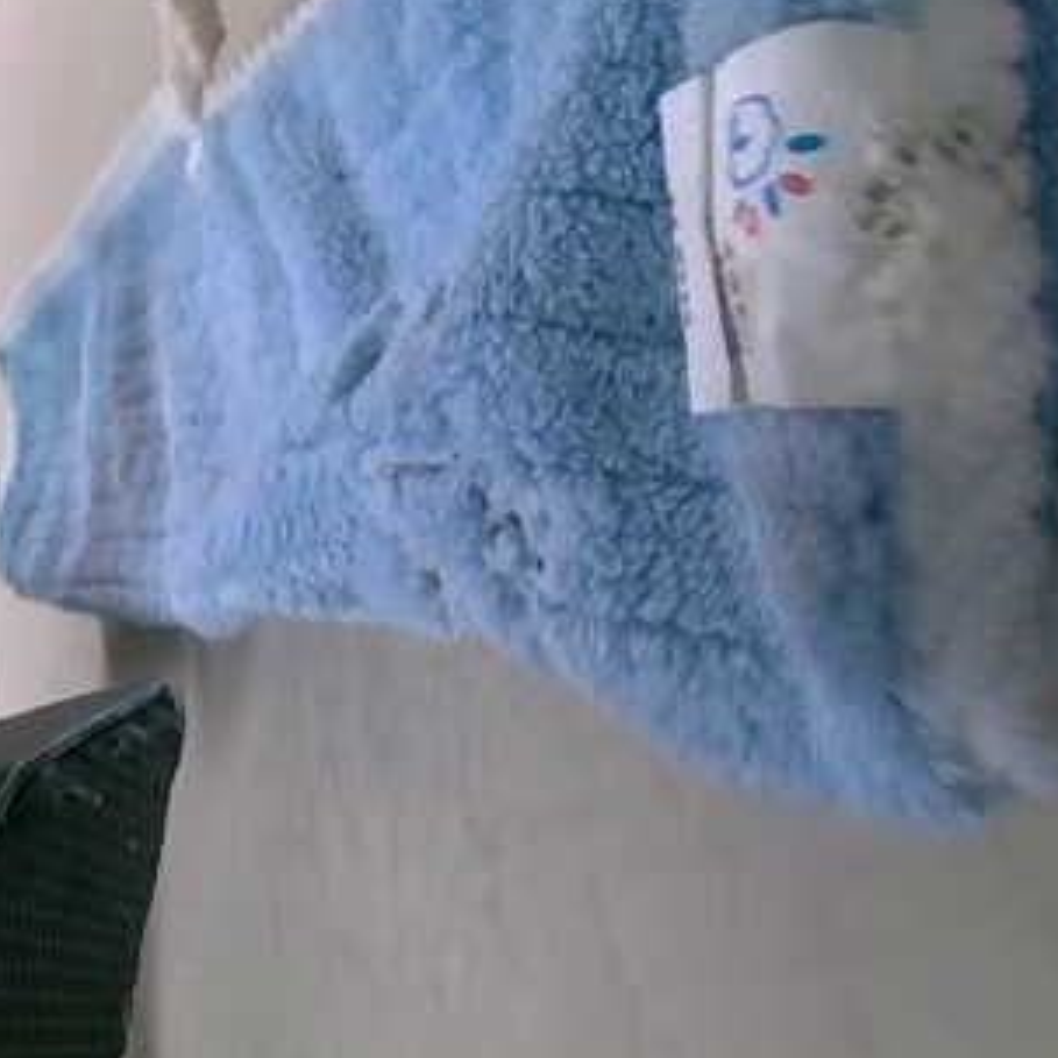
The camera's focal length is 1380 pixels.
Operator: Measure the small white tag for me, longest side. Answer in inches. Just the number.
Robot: 0.9
